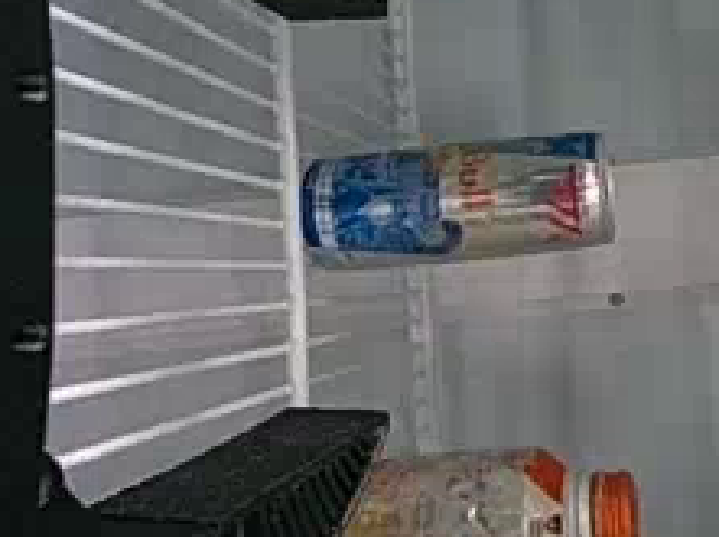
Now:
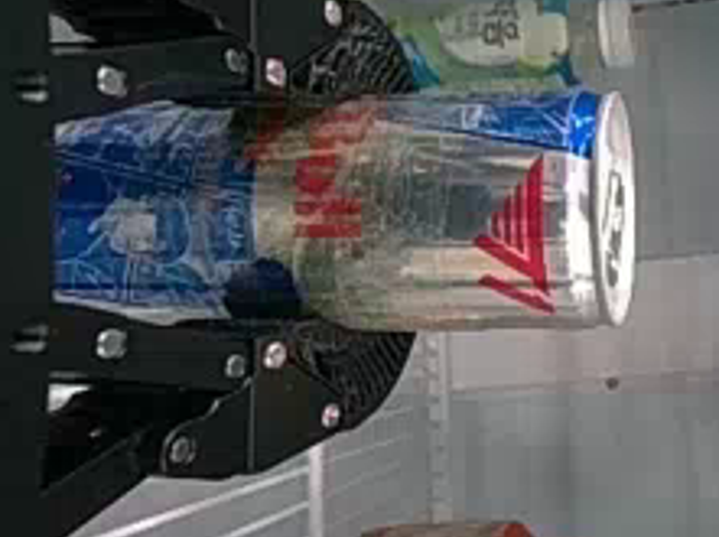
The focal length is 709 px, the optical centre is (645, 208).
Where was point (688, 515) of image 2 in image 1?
[704, 439]
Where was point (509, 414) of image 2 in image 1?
[501, 334]
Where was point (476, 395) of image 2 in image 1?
[463, 317]
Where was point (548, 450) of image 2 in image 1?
[546, 373]
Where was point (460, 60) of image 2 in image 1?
out of view
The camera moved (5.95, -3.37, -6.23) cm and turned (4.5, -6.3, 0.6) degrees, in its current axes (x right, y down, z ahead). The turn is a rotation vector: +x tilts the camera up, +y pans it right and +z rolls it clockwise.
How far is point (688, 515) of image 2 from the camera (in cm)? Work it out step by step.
Match in image 1: (704, 439)
Lens distortion: small
Corrected for the turn = (704, 439) rotated by (-4.5, 6.3, -0.6) degrees = (789, 506)
Disparity in x = 789 - 688 = 101 px
Pixels from centre = 789 - 645 = 144 px
Depth = (focal length × move right - pixels from centre × move ahead) / disparity = (709 × 5.95 - 144 × (-6.23)) / 101 = (4218.55 - (-897.12)) / 101 = 5115.67 / 101 = 50.7 cm
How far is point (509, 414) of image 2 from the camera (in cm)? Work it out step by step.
Match in image 1: (501, 334)
Lens distortion: small
Corrected for the turn = (501, 334) rotated by (-4.5, 6.3, -0.6) degrees = (581, 391)
Disparity in x = 581 - 509 = 72 px
Pixels from centre = 581 - 645 = -64 px
Depth = (focal length × move right - pixels from centre × move ahead) / disparity = (709 × 5.95 - (-64) × (-6.23)) / 72 = (4218.55 - 398.72) / 72 = 3819.83 / 72 = 53.1 cm
